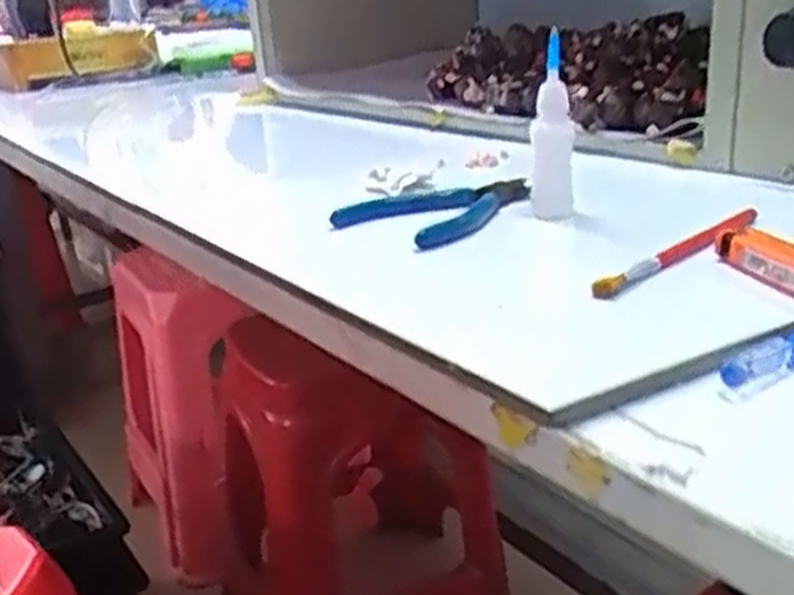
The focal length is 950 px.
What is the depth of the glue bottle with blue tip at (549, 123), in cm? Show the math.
Edges: (552, 28), (552, 221)
True span ≈ 10.5 cm
Span in the image = 221 - 28 = 193 px
Distance = focal length · true span / span in the image = 950 · 10.5 / 193 = 51.7 cm
